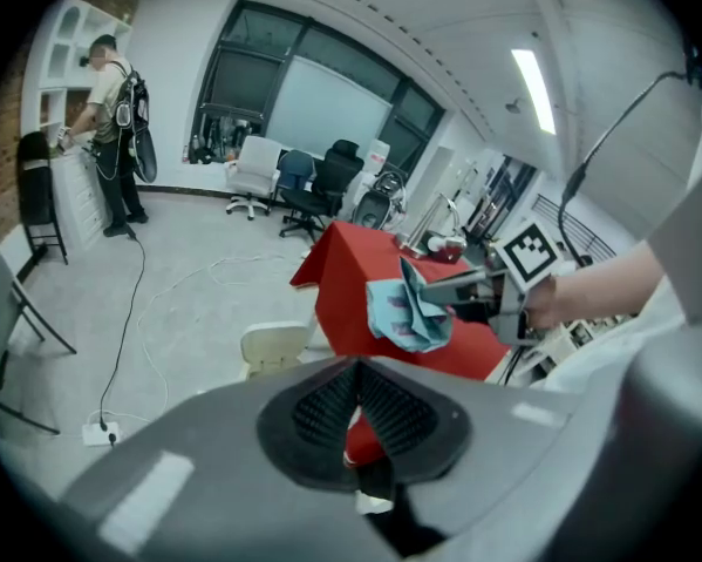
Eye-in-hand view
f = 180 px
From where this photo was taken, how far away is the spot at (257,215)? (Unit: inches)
roughly 74.0 in

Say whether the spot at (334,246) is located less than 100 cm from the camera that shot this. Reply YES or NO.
YES

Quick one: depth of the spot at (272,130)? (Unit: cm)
roughly 175.8 cm

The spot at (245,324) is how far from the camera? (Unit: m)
roughly 0.957 m

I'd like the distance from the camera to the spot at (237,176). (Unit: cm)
roughly 158.0 cm

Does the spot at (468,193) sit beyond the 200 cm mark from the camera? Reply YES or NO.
YES

